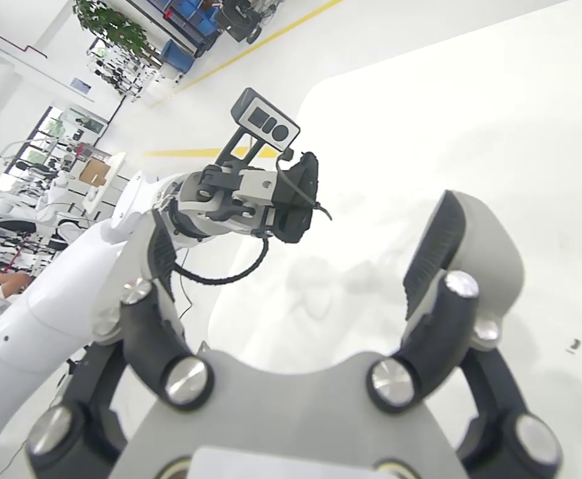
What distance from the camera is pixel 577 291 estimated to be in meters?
0.230

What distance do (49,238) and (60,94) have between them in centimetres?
467.1

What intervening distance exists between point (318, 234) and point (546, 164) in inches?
11.24

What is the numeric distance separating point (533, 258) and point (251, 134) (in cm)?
29.1

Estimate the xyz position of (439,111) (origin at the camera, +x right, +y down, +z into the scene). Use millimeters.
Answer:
(214, -186, 358)

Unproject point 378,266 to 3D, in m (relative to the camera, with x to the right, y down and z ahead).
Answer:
(0.110, 0.031, 0.353)

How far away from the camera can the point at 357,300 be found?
0.360 meters

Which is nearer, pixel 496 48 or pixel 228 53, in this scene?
pixel 496 48

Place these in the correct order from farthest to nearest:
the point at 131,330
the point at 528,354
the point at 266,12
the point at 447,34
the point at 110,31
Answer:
the point at 110,31
the point at 266,12
the point at 447,34
the point at 528,354
the point at 131,330

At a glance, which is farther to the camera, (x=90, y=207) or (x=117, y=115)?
(x=117, y=115)

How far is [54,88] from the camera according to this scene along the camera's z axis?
5006 millimetres

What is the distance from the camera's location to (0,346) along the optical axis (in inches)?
11.38

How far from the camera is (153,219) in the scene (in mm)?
106

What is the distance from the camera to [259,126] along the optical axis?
0.251m

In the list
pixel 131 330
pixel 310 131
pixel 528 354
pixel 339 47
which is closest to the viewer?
pixel 131 330

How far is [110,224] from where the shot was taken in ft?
1.047

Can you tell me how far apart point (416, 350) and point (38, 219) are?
3.021m

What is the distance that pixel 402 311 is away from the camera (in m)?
0.319

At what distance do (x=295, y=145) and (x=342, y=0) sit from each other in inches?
92.18

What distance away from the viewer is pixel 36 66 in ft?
15.477

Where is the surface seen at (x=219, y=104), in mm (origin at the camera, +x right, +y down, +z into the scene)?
(-886, -1672, 3086)

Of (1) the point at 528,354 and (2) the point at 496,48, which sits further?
(2) the point at 496,48

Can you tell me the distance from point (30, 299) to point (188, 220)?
7.53 inches
